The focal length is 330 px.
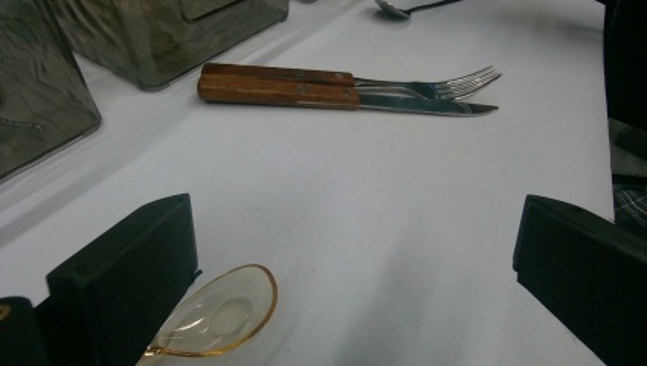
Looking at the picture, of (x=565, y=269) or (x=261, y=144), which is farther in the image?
(x=261, y=144)

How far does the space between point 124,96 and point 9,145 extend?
0.066 m

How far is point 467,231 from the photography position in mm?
169

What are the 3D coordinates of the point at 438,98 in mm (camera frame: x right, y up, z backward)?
(82, 61, -237)

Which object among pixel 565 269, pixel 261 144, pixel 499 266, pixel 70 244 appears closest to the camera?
pixel 565 269

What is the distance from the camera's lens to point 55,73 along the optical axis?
148mm

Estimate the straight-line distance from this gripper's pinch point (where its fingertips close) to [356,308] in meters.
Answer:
0.049

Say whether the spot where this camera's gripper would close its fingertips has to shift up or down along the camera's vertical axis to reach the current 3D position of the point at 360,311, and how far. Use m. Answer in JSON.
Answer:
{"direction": "down", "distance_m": 0.045}

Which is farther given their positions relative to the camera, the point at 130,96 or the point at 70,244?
the point at 130,96

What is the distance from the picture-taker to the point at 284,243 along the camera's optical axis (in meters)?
0.150

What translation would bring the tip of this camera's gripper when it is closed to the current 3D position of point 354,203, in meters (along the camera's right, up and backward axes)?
(0.006, -0.003, -0.056)

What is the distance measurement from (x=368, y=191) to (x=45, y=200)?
15.1 centimetres

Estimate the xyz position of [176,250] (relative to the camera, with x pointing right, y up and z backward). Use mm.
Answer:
(-32, -15, -72)

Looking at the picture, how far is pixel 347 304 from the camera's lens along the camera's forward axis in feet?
0.447

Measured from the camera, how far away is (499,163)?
0.205 meters

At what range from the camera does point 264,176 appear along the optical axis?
0.567 ft

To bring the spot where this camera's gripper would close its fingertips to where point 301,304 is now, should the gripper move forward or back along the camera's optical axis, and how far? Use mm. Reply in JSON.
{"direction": "forward", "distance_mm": 20}

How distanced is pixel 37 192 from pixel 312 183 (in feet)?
0.414

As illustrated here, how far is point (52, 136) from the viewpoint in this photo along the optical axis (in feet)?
0.521

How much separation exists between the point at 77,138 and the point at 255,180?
3.75 inches

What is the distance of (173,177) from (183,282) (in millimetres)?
101

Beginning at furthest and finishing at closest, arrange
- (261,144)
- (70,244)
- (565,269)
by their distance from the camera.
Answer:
(261,144)
(70,244)
(565,269)

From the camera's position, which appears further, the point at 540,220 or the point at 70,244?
the point at 70,244

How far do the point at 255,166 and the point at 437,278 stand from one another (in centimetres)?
10.5

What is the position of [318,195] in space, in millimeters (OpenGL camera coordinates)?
(-3, -7, -170)

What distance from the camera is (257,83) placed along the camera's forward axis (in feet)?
0.666

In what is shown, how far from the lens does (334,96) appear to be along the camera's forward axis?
8.20 inches
